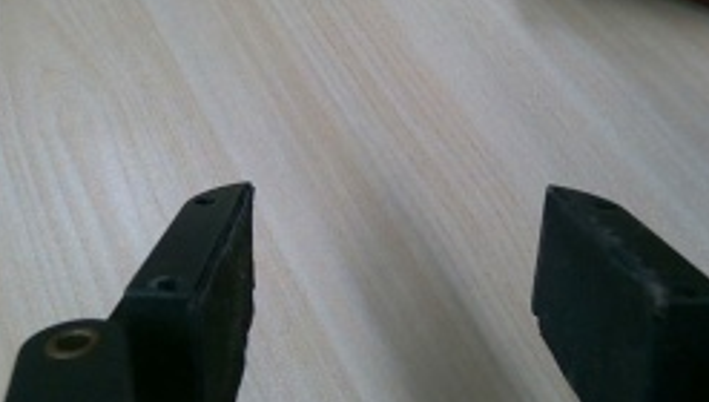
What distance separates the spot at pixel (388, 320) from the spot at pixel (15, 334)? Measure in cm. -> 9.9
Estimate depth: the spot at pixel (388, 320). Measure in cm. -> 14.8
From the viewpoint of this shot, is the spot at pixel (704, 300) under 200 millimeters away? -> Yes.
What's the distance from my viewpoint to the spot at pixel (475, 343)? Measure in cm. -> 14.4
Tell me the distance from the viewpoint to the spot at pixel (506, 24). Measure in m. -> 0.162
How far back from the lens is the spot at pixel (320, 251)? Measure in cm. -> 15.5
